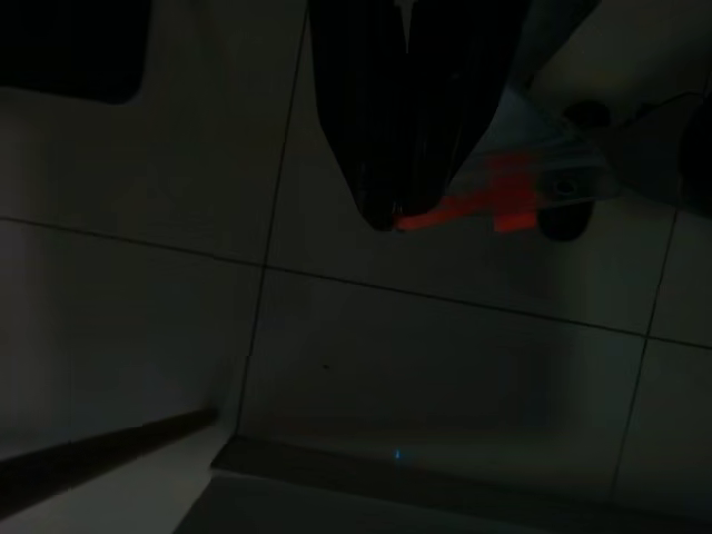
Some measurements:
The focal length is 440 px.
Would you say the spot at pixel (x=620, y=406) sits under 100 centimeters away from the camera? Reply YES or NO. YES
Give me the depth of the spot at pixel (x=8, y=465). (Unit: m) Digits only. 0.386
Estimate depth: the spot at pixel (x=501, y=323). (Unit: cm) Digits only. 67.5
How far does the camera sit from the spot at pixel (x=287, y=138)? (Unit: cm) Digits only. 66.9
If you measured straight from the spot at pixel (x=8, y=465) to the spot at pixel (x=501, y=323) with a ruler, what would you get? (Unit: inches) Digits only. 24.0
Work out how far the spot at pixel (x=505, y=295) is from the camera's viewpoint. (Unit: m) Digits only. 0.671
